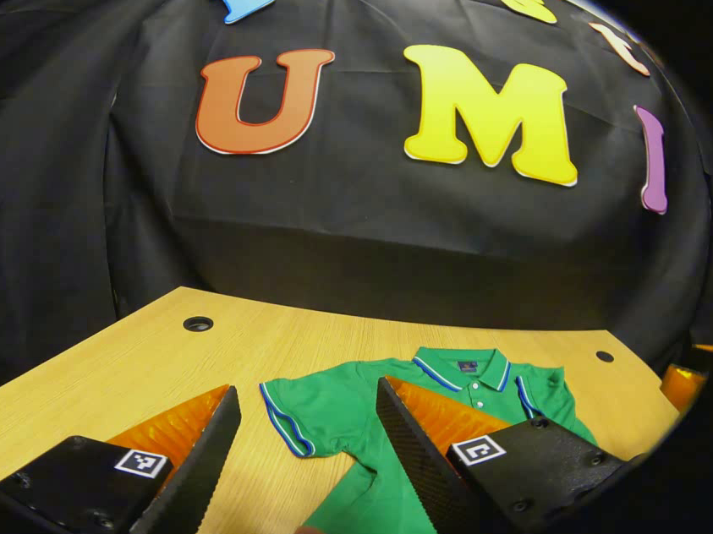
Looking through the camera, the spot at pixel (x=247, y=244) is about 48.2 cm away.
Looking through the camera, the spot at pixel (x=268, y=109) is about 41.6 cm away.
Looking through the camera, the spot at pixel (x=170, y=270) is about 51.4 cm away.
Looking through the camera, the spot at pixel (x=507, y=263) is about 43.7 cm away.
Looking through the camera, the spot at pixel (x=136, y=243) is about 48.1 cm away.
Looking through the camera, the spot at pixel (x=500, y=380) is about 33.0 cm away.
